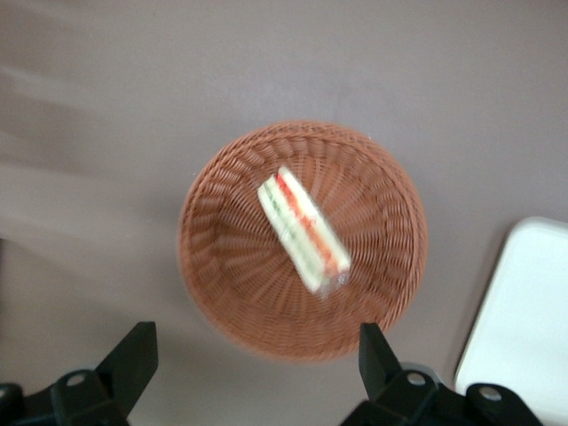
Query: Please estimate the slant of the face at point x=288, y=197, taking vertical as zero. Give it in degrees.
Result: ~44 degrees
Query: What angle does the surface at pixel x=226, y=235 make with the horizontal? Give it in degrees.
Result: ~2 degrees
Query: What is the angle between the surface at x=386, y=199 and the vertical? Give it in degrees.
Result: ~29 degrees
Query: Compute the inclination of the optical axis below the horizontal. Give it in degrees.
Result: ~81 degrees
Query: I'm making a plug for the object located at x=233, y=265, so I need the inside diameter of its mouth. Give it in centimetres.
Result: ~27 cm
